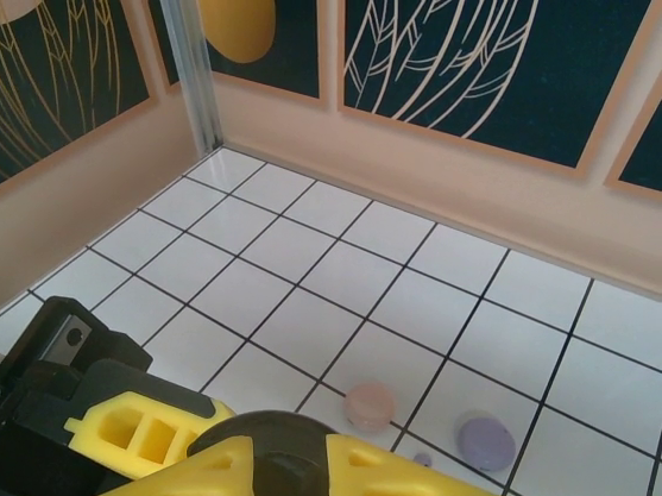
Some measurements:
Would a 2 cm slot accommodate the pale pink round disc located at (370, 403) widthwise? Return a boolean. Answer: false
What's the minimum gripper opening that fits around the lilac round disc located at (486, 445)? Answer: 5.3 cm
